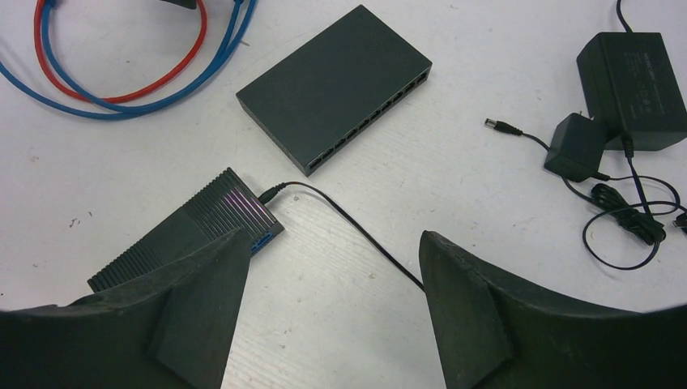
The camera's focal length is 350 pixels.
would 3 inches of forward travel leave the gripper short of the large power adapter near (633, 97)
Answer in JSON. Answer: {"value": true}
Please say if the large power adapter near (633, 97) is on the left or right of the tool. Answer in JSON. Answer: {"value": "right"}
